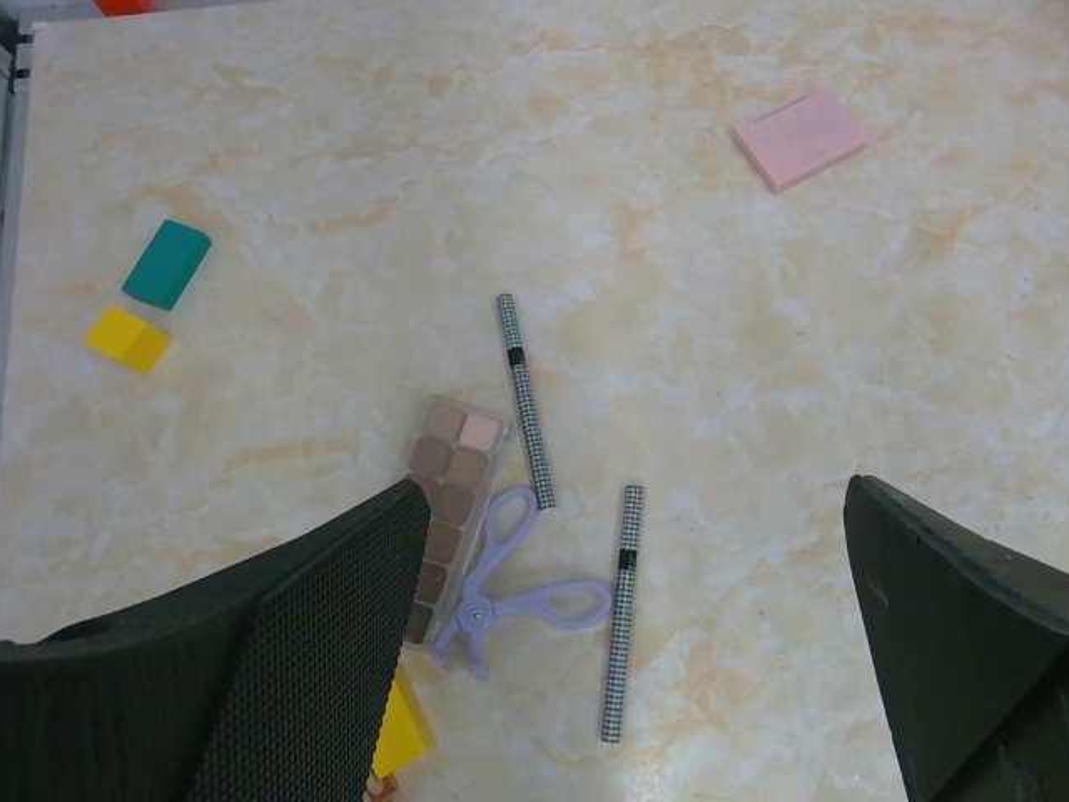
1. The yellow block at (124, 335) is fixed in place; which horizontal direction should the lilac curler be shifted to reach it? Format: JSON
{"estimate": "left"}
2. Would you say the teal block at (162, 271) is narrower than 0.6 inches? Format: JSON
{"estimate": false}
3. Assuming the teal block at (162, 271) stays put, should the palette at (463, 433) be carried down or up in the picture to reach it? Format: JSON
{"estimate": "up"}
